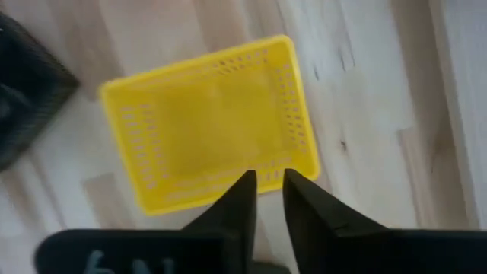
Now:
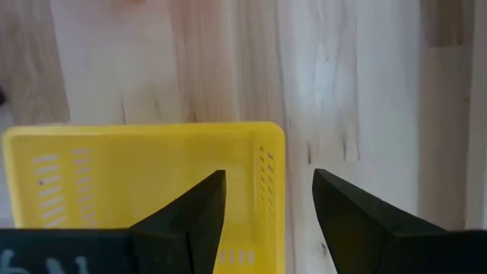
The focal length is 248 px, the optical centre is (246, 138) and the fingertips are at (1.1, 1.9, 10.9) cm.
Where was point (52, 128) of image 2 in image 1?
[132, 77]
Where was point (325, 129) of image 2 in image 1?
[324, 49]
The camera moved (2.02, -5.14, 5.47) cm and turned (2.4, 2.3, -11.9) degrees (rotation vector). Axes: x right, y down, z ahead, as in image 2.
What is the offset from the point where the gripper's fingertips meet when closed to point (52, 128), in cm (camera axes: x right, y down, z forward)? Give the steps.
In image 1: (132, 77)
Lens distortion: small
Corrected for the turn = (132, 77) rotated by (-2.4, -2.3, 11.9) degrees = (135, 64)
Shift in x = 135 − 52 = 83 px
Pixels from centre = 135 − 246 = -111 px
Depth = (focal length × move right − pixels from centre × move ahead) ÷ shift = (248 × 2.02 − (-111) × 5.47) ÷ 83 = (500.96 − (-607.17)) ÷ 83 = 1108.13 ÷ 83 = 13.4 cm
Right of the camera ≈ -10.7 cm
Down from the camera ≈ -0.5 cm
Offset = (right, down, depth) − fingertips = (-10.7, -0.5, 13.4) − (1.1, 1.9, 10.9) = (-11.8, -2.4, 2.5) cm
Is that point where the fingertips would close? no
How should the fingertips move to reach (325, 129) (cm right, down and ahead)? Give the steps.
In image 1: (324, 49)
Lens distortion: small
Corrected for the turn = (324, 49) rotated by (-2.4, -2.3, 11.9) degrees = (327, 78)
Shift in y = 78 − 129 = -51 px
Pixels from centre = 78 − 138 = -60 px
Depth = (focal length × move down − pixels from centre × move ahead) ÷ shift = (248 × (-5.14) − (-60) × 5.47) ÷ (-51) = (-1274.72 − (-328.2)) ÷ (-51) = -946.52 ÷ (-51) = 18.6 cm
Right of the camera = (x − centre x) × depth ÷ focal length = (325 − 246) × 18.6 ÷ 248 = 5.9 cm
Down from the camera = (y − centre y) × depth ÷ focal length = (129 − 138) × 18.6 ÷ 248 = -0.7 cm
Offset = (right, down, depth) − fingertips = (5.9, -0.7, 18.6) − (1.1, 1.9, 10.9) = (4.8, -2.6, 7.7) cm
Is that point where the fingertips would close? no
